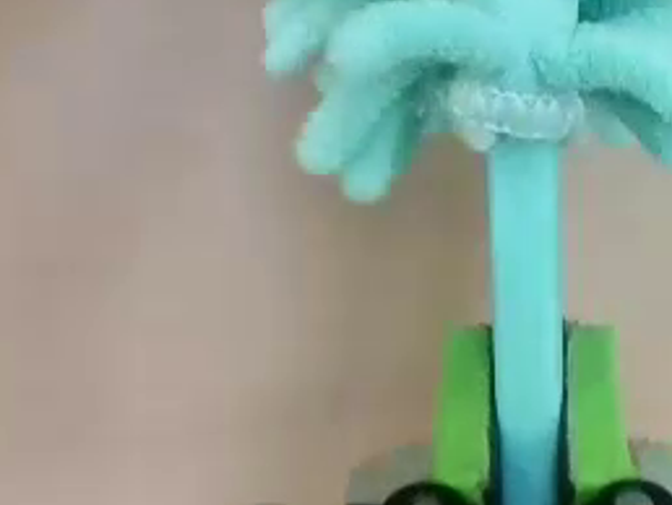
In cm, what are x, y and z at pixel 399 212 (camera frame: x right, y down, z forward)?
(2.1, -1.3, 31.3)

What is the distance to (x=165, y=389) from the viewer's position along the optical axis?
31.5 centimetres

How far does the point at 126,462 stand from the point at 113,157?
0.10m

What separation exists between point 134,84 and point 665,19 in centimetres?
23.1

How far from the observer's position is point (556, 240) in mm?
124

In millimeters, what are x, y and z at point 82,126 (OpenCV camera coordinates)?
(-87, -41, 313)

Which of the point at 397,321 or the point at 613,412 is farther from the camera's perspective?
the point at 397,321

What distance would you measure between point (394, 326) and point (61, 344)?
0.11m

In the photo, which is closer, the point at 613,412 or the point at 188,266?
the point at 613,412

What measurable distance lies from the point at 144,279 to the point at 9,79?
0.274 ft

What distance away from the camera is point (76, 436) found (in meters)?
0.32

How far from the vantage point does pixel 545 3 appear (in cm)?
10.8

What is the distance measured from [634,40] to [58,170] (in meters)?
0.24

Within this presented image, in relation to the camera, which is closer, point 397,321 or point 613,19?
point 613,19

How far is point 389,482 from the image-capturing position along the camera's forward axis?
0.414 ft

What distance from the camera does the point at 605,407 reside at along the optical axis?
0.13m

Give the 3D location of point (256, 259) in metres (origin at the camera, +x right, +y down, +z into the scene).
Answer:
(-0.026, 0.002, 0.314)

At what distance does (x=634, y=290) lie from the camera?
12.29 inches

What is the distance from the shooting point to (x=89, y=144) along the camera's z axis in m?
0.31

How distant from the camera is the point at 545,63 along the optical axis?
0.11 meters

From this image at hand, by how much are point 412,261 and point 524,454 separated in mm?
183
